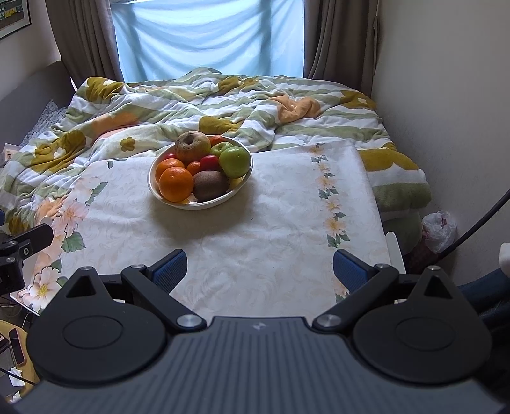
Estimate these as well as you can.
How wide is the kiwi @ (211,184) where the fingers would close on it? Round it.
I'd say 6 centimetres.

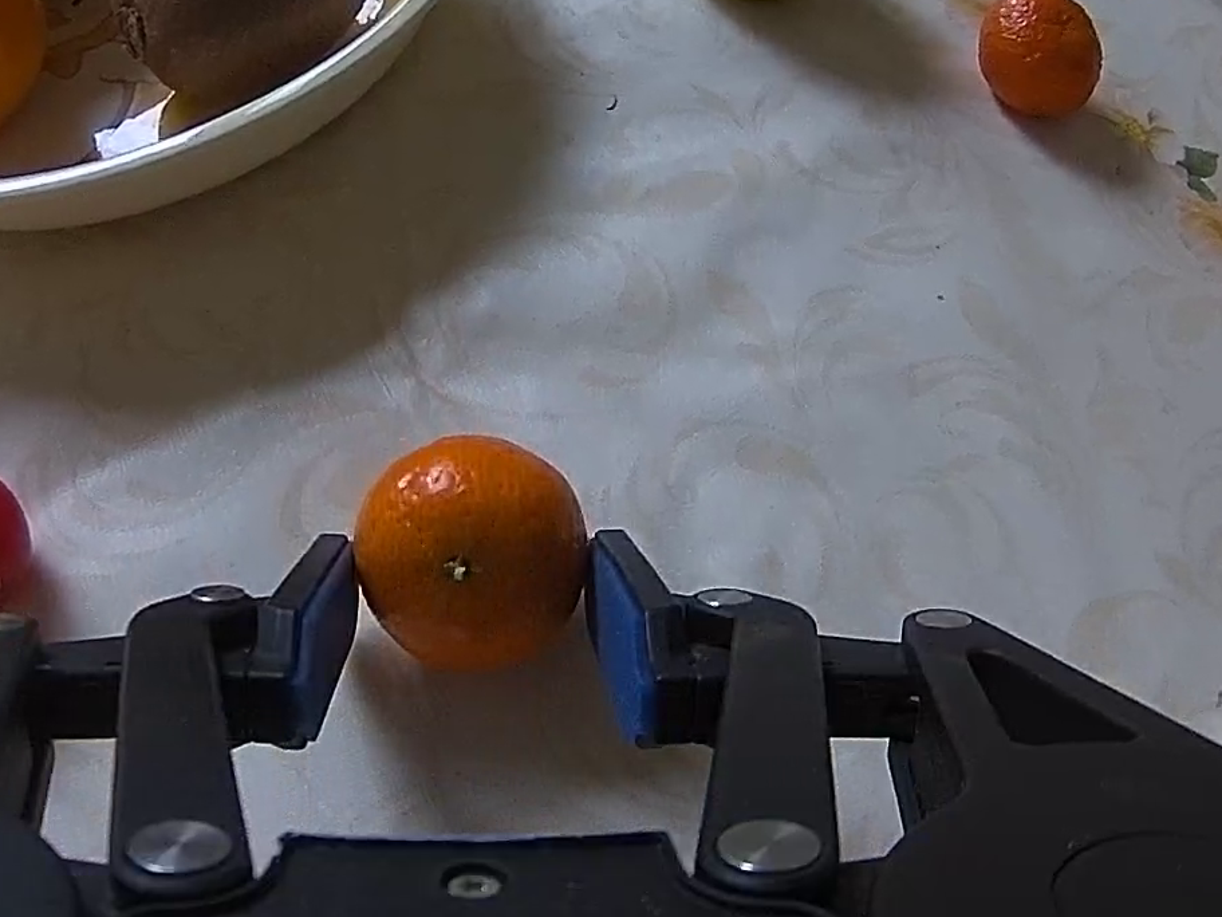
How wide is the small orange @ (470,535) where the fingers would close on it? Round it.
I'd say 3 centimetres.

